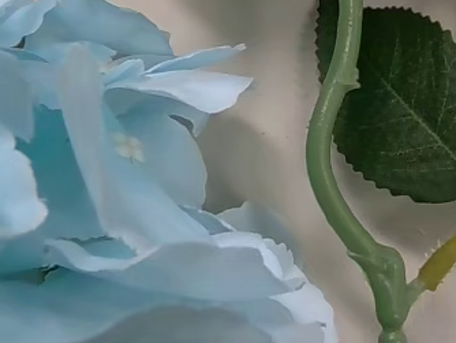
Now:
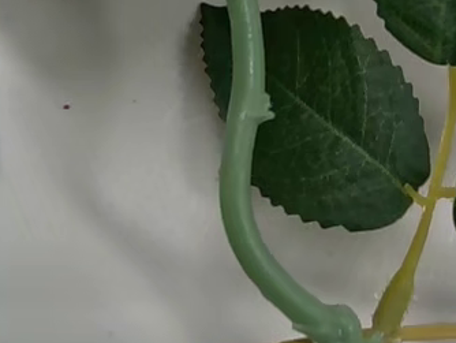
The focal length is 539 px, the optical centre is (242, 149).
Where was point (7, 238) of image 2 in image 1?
hidden
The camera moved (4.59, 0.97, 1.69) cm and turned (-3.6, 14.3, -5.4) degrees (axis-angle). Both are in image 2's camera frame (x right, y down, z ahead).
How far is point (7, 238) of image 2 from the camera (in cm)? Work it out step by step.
Match in image 1: hidden, so can't triangulate
Depth ≈ 10.8 cm
